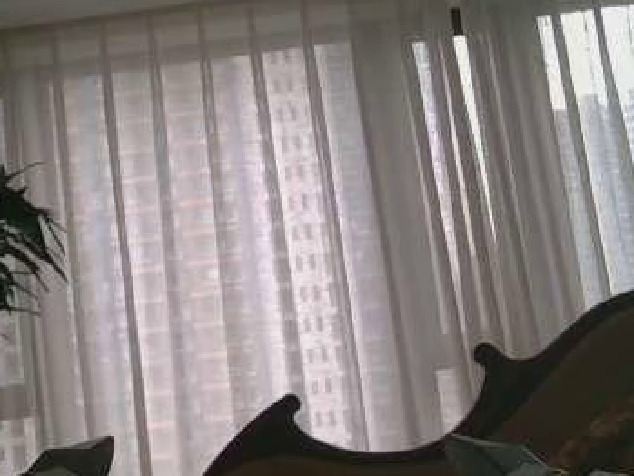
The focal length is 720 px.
In this photo, of the point at column 6, row 269 and the point at column 527, row 204, the one closer to the camera is the point at column 6, row 269.
The point at column 31, row 438 is at a depth of 2.44 m.
Looking through the camera, the point at column 99, row 60 is about 2.68 m away.
The point at column 53, row 17 has a depth from the camera of 2.52 m.
Looking through the camera, the point at column 413, row 320 is about 2.59 m away.
